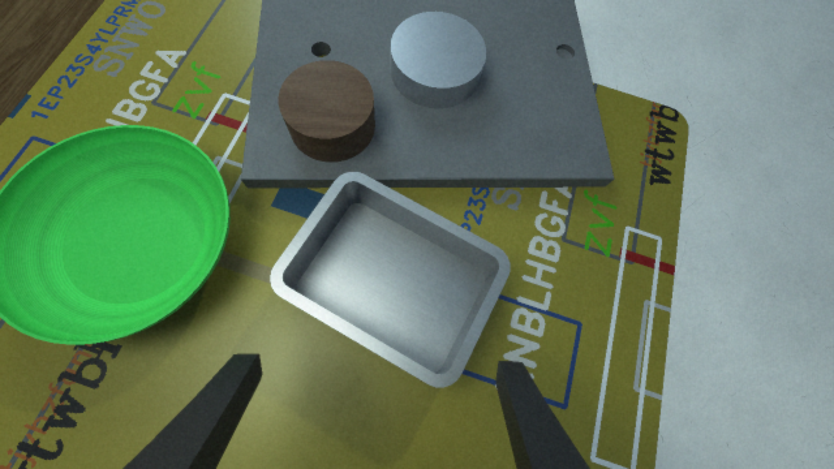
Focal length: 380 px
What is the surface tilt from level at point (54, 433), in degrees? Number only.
0
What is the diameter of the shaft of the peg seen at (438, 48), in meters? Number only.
0.05
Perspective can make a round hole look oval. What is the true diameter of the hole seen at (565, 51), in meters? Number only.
0.01
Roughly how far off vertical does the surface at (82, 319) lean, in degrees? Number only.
52
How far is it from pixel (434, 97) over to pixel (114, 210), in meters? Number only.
0.16
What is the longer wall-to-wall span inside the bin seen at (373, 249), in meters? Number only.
0.08
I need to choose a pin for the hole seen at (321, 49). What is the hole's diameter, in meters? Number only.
0.01
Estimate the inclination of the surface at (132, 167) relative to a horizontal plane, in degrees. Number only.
33
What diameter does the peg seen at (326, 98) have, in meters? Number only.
0.04
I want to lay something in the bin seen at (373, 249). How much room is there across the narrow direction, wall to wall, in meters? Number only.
0.05
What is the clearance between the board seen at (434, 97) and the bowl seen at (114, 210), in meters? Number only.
0.01
